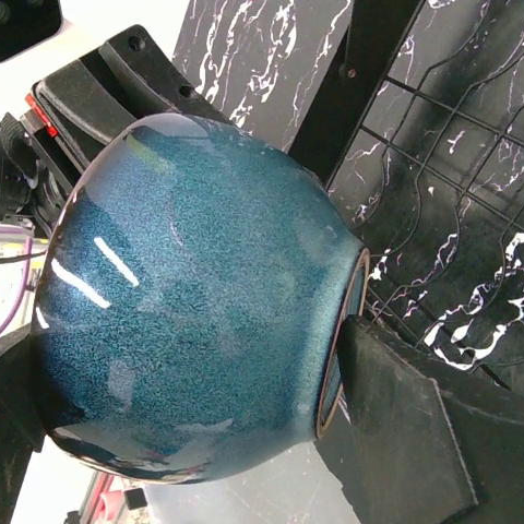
What's the lateral misalignment of the teal bowl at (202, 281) relative to the jaws? Answer: 0.003 metres to the right, approximately.
